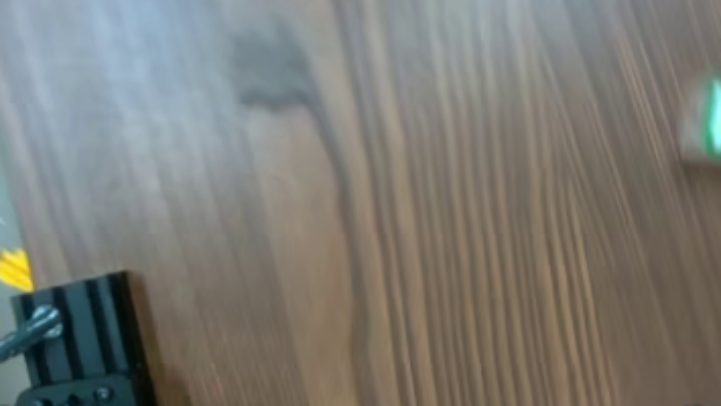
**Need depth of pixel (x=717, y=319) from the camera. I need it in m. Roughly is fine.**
Estimated at 0.31 m.

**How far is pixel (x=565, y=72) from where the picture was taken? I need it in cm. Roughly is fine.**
It's roughly 32 cm from the lens.

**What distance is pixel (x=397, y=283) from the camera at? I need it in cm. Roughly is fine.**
Maybe 33 cm.

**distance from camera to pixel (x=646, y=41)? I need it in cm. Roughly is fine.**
Looks like 31 cm.

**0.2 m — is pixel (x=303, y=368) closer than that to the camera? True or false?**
false

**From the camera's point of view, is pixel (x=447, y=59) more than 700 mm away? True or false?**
false

